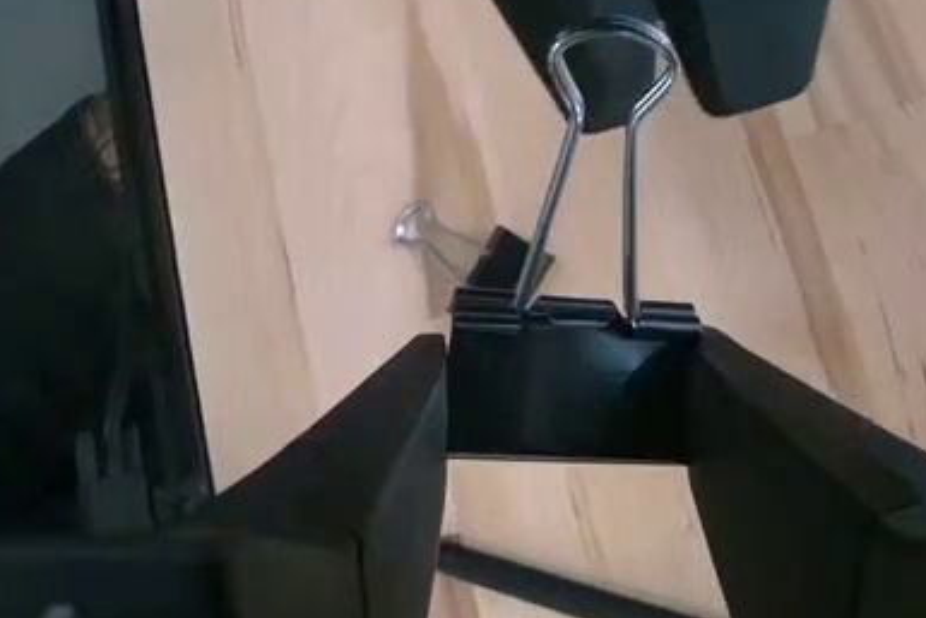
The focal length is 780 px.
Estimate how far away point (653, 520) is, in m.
0.230
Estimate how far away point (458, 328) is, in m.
0.099
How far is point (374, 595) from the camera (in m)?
0.063
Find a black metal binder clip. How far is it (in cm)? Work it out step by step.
Position in the image: (566, 383)
Endpoints: (569, 457), (585, 27)
Apparent span = √((585 - 569)² + (457 - 27)²) = 430 px
True span ≈ 5.4 cm
Distance = focal length × true span / apparent span = 780 × 5.4 / 430 = 9.8 cm
